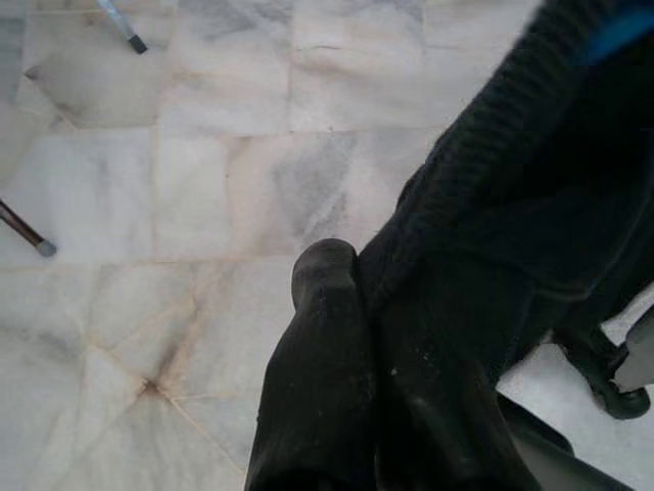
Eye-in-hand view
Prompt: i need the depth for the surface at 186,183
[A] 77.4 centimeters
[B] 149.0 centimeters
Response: A

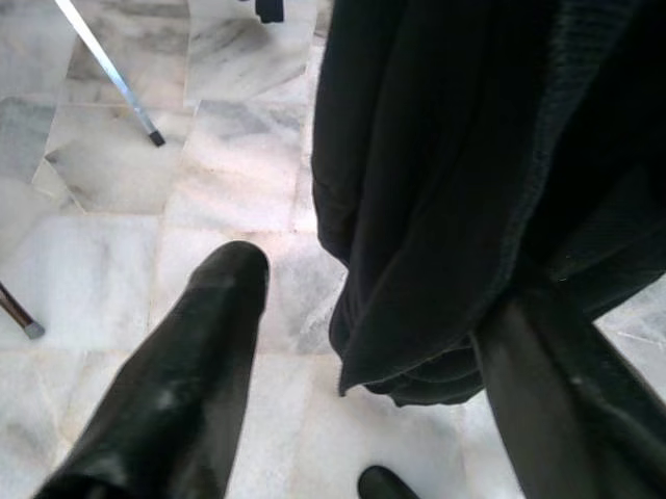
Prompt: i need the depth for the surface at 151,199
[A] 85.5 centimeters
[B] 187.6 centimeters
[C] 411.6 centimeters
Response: A

